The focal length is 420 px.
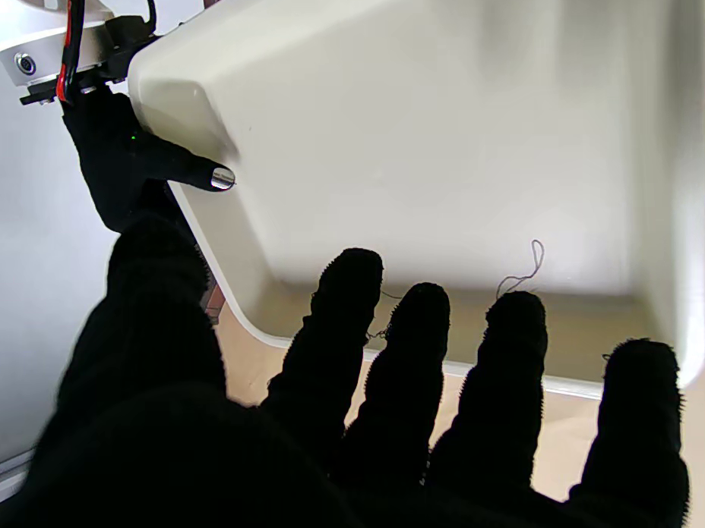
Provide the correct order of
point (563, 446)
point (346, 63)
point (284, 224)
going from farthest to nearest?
point (563, 446), point (284, 224), point (346, 63)

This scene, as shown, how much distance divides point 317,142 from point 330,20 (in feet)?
0.249

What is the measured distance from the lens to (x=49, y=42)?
24.0 cm

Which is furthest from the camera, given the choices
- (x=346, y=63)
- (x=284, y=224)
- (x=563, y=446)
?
(x=563, y=446)

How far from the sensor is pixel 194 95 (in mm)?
280

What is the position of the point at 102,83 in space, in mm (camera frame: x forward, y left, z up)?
(263, 166, 120)

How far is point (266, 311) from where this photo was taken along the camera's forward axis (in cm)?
35.9

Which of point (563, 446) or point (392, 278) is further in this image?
point (563, 446)

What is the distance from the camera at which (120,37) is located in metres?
0.254

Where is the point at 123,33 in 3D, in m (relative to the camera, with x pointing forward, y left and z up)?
(0.254, 0.147, 0.148)

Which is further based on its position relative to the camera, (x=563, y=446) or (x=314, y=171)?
(x=563, y=446)

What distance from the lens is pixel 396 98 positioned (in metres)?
0.246

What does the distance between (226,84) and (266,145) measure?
48mm

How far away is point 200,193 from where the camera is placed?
0.304 m

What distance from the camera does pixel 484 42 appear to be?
0.702 ft

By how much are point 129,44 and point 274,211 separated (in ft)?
0.482

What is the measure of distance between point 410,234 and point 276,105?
12.8cm

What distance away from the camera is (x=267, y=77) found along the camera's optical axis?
26.6 centimetres

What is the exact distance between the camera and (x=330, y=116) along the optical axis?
269 millimetres

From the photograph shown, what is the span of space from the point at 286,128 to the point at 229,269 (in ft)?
0.400

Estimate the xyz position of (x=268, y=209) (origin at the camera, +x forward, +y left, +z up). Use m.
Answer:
(0.329, 0.068, 0.044)

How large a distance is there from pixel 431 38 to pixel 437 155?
6.6 cm
